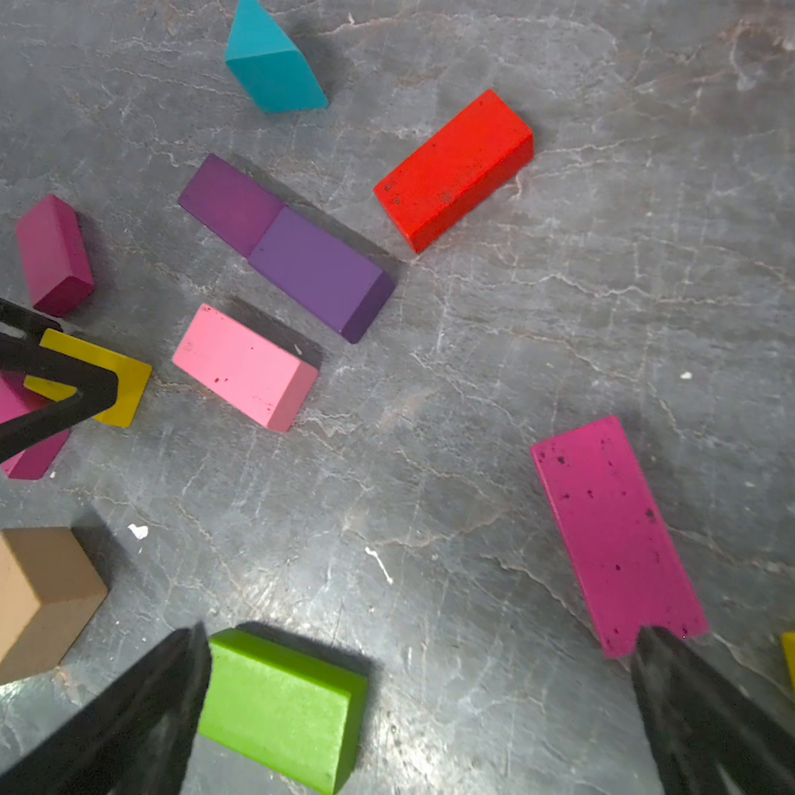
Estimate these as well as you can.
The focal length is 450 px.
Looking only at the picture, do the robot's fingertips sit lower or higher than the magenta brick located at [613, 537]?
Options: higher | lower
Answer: lower
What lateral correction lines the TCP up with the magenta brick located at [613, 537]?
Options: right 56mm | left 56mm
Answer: right 56mm
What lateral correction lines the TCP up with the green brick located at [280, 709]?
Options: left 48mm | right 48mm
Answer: left 48mm
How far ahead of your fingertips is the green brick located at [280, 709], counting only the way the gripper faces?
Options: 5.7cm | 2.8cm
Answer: 2.8cm
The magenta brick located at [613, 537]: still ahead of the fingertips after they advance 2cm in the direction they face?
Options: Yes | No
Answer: Yes
